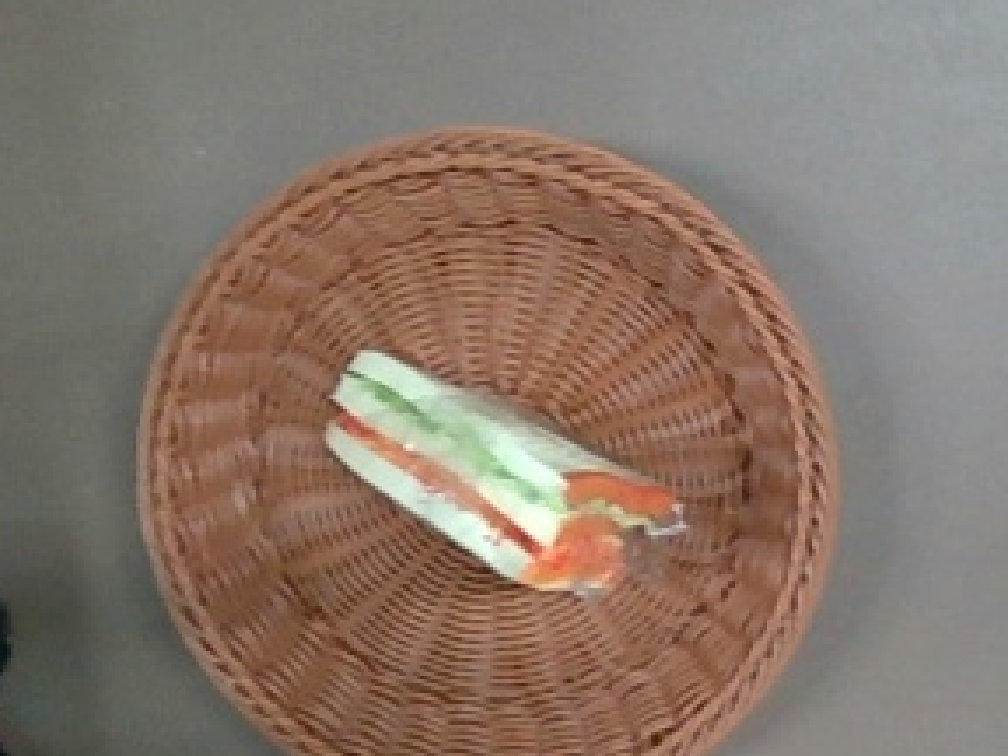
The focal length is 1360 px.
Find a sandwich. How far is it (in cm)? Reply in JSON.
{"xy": [502, 467], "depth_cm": 51.5}
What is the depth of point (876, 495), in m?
0.625
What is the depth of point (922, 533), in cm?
62.9
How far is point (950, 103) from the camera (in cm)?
59.2
